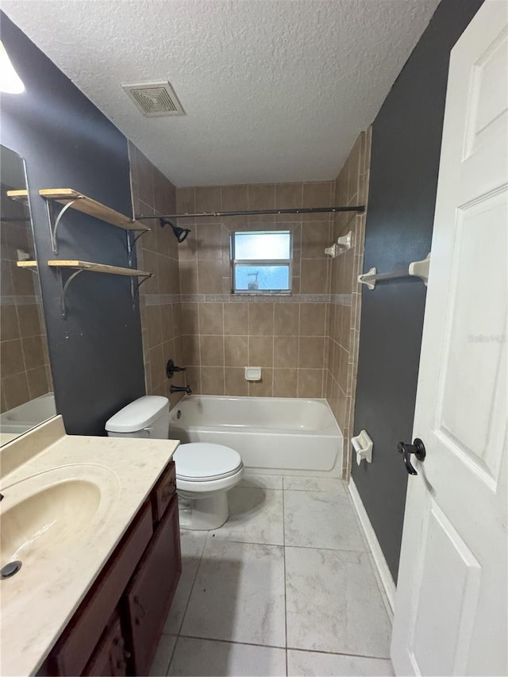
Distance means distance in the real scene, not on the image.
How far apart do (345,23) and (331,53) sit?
13cm

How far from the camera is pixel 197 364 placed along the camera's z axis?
9.20 feet

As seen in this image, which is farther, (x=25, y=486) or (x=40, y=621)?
(x=25, y=486)

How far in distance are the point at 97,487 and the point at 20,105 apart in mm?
1417

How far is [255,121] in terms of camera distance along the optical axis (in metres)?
1.56

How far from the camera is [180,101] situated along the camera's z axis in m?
1.38

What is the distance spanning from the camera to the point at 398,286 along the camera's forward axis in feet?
4.05

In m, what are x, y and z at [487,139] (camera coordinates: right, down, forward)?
(0.50, -0.43, 0.58)

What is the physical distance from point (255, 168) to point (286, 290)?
41.4 inches

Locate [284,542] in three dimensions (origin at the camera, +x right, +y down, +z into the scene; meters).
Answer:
(0.18, 1.20, 1.59)

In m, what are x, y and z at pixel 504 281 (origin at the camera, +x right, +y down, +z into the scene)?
(0.49, -0.11, 0.54)

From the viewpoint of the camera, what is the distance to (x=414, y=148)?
1.11 metres

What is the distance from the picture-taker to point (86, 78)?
1239mm

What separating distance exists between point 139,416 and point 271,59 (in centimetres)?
179

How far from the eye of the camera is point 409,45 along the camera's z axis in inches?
42.7

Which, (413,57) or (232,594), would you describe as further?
(232,594)

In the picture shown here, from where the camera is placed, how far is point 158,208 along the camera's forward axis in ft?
7.25

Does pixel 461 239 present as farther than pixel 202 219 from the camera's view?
No

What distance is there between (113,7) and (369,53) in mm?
976

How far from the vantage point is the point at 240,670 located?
105 centimetres

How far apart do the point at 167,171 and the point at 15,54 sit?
1.26 metres

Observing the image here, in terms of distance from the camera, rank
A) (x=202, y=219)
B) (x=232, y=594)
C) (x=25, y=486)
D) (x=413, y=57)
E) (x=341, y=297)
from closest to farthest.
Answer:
(x=25, y=486)
(x=413, y=57)
(x=232, y=594)
(x=341, y=297)
(x=202, y=219)

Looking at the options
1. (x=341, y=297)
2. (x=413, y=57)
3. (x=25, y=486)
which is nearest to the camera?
(x=25, y=486)
